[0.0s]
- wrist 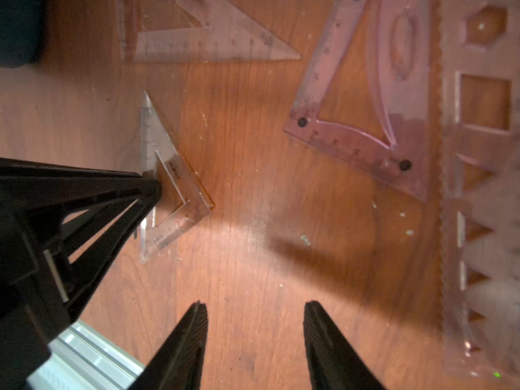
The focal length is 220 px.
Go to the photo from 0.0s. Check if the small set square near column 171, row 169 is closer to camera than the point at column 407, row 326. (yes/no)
no

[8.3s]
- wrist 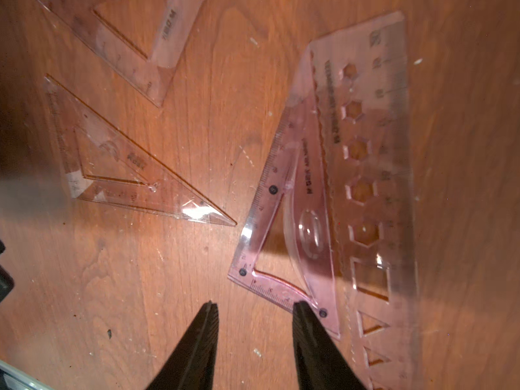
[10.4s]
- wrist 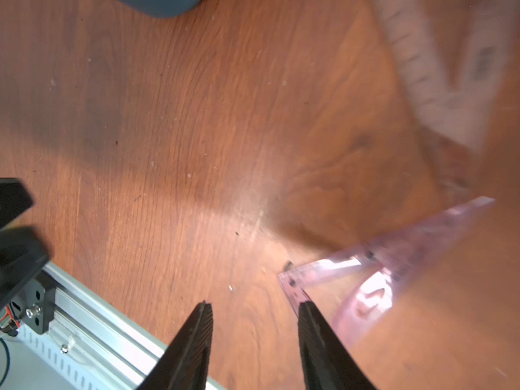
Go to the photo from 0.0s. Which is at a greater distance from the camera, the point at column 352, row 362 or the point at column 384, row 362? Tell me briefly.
Looks like the point at column 384, row 362.

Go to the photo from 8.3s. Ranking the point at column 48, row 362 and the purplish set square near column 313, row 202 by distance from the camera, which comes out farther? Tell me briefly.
The point at column 48, row 362 is further away.

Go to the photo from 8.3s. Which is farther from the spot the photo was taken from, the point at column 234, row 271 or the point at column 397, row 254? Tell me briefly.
The point at column 234, row 271 sits farther back.

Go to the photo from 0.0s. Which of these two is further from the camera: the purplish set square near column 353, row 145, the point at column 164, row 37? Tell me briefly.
The point at column 164, row 37 lies farther out.

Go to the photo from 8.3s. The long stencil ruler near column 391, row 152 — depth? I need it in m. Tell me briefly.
The depth is 0.087 m.

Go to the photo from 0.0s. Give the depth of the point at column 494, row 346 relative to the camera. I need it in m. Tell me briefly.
Approximately 0.093 m.

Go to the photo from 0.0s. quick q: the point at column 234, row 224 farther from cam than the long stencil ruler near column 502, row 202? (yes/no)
yes

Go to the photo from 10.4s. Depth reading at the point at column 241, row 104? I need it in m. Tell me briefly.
Roughly 0.131 m from the viewpoint.

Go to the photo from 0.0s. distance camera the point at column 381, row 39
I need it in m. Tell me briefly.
Estimated at 0.087 m.

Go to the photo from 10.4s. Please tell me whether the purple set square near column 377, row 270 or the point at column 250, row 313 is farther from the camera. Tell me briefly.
My answer is the point at column 250, row 313.

